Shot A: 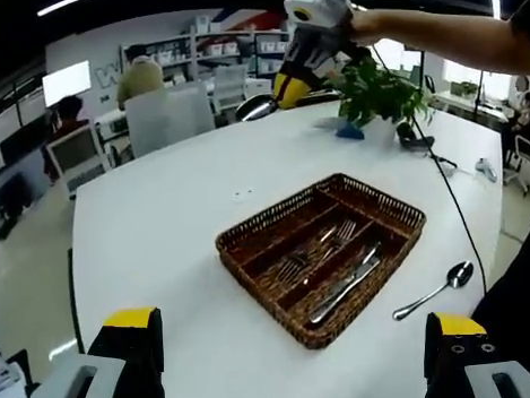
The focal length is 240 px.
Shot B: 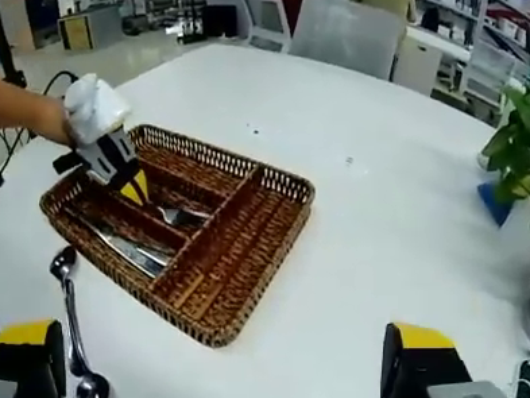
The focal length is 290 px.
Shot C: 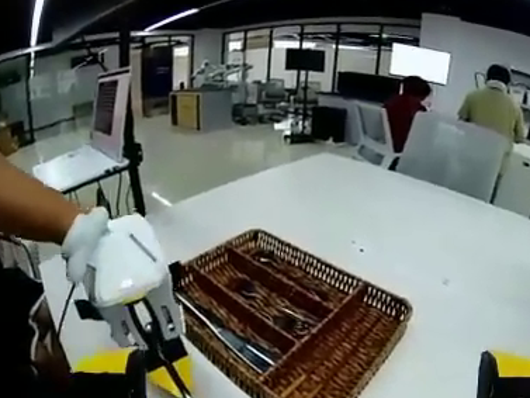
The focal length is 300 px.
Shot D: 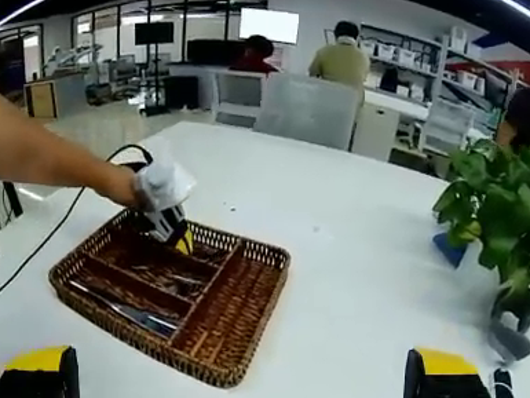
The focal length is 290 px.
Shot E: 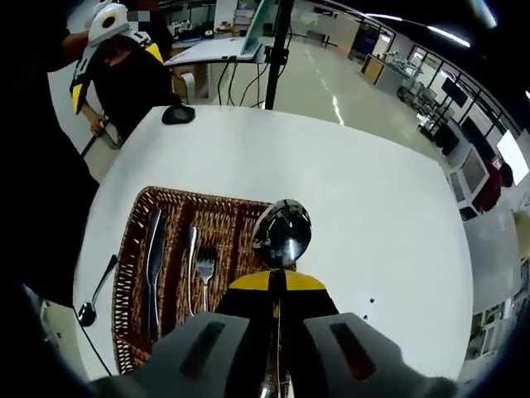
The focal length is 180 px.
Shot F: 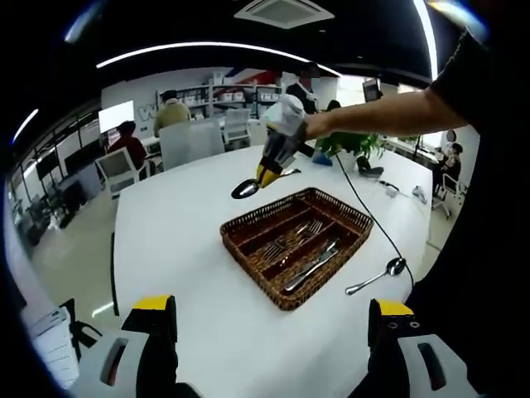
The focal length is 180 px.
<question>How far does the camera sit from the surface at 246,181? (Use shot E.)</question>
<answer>32.4 cm</answer>
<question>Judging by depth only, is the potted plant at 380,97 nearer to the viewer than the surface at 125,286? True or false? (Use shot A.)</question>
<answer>false</answer>
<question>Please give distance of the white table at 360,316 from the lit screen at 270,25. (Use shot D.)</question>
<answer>301.9 cm</answer>
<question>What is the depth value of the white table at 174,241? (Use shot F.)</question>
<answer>43.0 cm</answer>
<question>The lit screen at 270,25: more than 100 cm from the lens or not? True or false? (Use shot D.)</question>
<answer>true</answer>
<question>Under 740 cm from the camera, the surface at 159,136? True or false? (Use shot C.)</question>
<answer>true</answer>
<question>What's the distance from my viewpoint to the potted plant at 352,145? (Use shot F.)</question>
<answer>73.0 cm</answer>
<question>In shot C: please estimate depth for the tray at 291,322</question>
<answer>42.9 cm</answer>
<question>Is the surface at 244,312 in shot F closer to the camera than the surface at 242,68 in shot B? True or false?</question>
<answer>true</answer>
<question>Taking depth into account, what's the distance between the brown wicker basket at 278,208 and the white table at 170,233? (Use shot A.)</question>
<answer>25.1 cm</answer>
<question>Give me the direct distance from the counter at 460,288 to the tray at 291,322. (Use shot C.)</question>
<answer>35.1 cm</answer>
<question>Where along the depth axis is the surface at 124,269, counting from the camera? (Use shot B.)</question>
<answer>33.0 cm</answer>
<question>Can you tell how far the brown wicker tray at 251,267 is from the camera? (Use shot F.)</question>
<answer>32.0 cm</answer>
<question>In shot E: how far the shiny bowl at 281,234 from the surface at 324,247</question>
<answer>18.1 cm</answer>
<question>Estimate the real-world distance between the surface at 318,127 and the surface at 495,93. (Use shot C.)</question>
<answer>332.6 cm</answer>
